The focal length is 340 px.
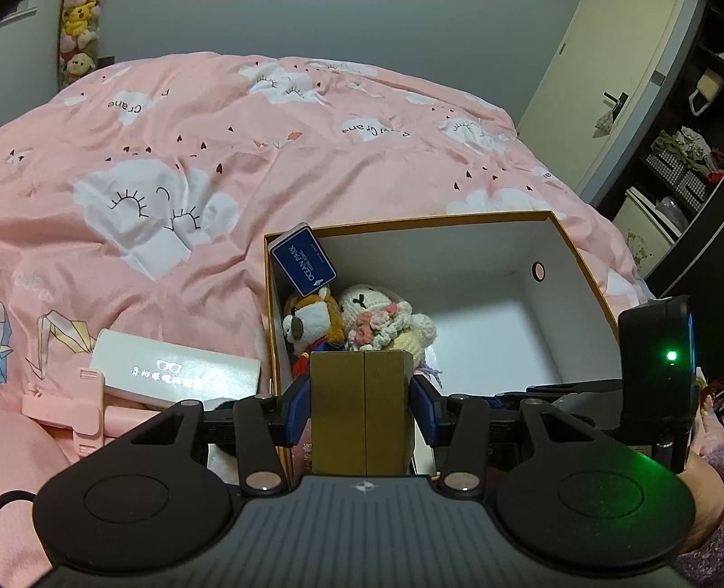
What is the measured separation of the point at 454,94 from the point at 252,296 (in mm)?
1212

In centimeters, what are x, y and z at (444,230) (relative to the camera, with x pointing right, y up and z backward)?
(7.4, 7.2, -31.2)

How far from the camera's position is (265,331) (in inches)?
12.99

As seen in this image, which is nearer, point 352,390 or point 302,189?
point 352,390

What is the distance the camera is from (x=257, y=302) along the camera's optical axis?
1.122 ft

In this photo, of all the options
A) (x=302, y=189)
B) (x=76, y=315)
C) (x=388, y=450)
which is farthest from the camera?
(x=302, y=189)

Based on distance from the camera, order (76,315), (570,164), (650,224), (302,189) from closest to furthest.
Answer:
(76,315)
(302,189)
(650,224)
(570,164)

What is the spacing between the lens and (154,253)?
1.109 ft

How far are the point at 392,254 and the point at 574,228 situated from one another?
361 millimetres

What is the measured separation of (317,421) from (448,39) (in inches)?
92.45

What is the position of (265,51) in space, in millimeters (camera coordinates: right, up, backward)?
(-569, 1444, -1466)

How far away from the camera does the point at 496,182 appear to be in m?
0.56

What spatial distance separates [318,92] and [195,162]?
50.2 centimetres

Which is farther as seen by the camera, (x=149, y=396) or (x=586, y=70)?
(x=586, y=70)

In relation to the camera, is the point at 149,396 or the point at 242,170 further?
the point at 242,170

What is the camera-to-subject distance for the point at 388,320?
0.925 ft

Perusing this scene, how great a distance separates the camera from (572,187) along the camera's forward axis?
187.3 centimetres

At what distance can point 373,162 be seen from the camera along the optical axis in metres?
0.46

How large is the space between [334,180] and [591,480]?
429mm

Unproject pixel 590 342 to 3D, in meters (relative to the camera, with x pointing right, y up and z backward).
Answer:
(0.223, -0.035, -0.284)

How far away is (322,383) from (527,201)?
0.52 m

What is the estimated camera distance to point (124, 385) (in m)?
0.22

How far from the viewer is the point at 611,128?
149.3 centimetres
